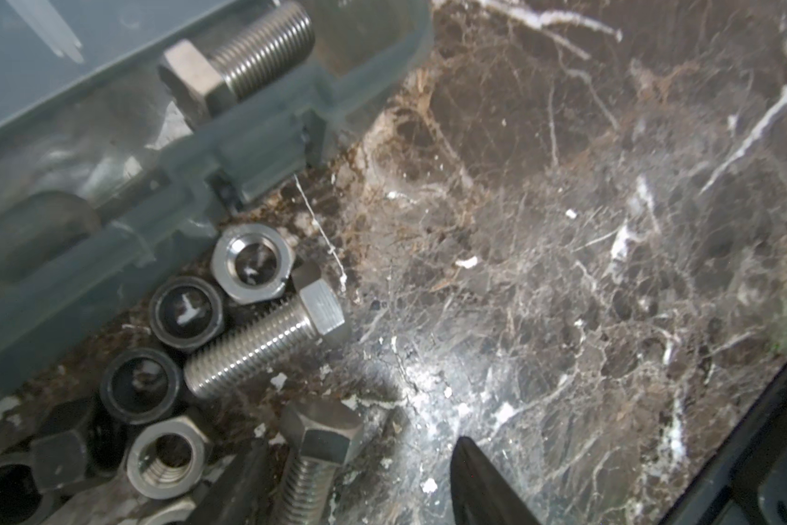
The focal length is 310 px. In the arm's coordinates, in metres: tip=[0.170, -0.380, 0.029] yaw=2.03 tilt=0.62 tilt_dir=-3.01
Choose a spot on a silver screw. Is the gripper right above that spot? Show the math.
Silver screw: pixel (308, 319)
Spot straight below the gripper: (356, 460)
Error right in the image: about -0.015 m
Error up in the image: about 0.039 m
Image right, in the arm's axes = (cos(yaw), sin(yaw)) = (cos(2.03), sin(2.03)) = (-0.443, 0.896)
Image up, in the arm's axes = (-sin(yaw), cos(yaw)) = (-0.896, -0.443)
Move = error right * image right + error up * image up = -0.015 * (-0.443, 0.896) + 0.039 * (-0.896, -0.443) = (-0.028, -0.031) m
New position = tip + move = (0.170, -0.380) + (-0.028, -0.031) = (0.142, -0.411) m
Distance to move = sqrt((-0.028)^2 + (-0.031)^2) = 0.042 m
Lined up (within 0.02 m)? 0.042 >= 0.02, so no
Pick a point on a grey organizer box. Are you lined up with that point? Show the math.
Grey organizer box: pixel (88, 261)
Spot straight below the gripper: (356, 460)
Error right in the image: about -0.057 m
Error up in the image: about 0.049 m
Image right, in the arm's axes = (cos(yaw), sin(yaw)) = (cos(2.03), sin(2.03)) = (-0.443, 0.896)
Image up, in the arm's axes = (-sin(yaw), cos(yaw)) = (-0.896, -0.443)
Move = error right * image right + error up * image up = -0.057 * (-0.443, 0.896) + 0.049 * (-0.896, -0.443) = (-0.019, -0.073) m
New position = tip + move = (0.170, -0.380) + (-0.019, -0.073) = (0.151, -0.453) m
Distance to move = sqrt((-0.019)^2 + (-0.073)^2) = 0.075 m
Lined up (within 0.02 m)? 0.075 >= 0.02, so no
